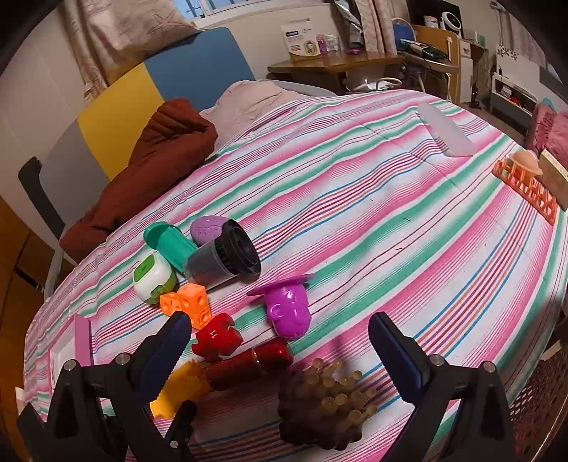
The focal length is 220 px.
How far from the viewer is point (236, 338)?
17.2 centimetres

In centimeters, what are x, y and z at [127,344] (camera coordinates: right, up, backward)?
(-18.9, -12.0, -20.4)

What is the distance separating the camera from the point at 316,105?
1.291 ft

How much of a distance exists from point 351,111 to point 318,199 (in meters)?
0.261

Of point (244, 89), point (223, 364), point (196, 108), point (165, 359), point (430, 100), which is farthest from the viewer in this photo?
point (196, 108)

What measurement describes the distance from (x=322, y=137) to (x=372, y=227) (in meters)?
0.200

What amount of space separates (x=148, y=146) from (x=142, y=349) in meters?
0.573

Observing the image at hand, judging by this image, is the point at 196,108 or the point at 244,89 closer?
the point at 244,89

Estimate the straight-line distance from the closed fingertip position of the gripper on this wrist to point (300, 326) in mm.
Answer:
35

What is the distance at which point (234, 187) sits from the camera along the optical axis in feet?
1.004

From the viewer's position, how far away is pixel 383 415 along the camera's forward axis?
0.110 metres

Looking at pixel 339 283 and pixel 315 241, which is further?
pixel 315 241

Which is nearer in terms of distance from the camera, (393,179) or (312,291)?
(312,291)

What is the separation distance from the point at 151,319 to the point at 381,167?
343mm

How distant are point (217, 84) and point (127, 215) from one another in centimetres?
67.5

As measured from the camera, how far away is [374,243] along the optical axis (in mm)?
194

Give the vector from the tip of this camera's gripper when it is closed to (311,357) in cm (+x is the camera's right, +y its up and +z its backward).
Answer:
(2.4, -4.9, -2.5)

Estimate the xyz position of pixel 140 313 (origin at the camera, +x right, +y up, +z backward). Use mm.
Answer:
(-176, -83, -227)

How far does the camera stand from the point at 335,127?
0.329 metres

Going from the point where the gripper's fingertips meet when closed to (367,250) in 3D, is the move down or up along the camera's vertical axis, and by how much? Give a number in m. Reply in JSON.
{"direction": "up", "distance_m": 0.034}

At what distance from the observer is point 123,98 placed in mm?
536

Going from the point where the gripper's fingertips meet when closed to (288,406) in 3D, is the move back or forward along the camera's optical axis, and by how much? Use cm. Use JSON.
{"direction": "back", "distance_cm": 2.8}

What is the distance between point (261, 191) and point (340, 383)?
243 millimetres

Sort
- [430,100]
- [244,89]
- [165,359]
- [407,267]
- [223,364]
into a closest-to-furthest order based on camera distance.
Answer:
1. [165,359]
2. [223,364]
3. [407,267]
4. [430,100]
5. [244,89]

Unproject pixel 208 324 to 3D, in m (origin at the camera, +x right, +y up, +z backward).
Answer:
(-0.064, -0.069, -0.182)

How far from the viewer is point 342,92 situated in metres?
0.708

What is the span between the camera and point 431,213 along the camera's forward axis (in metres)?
0.190
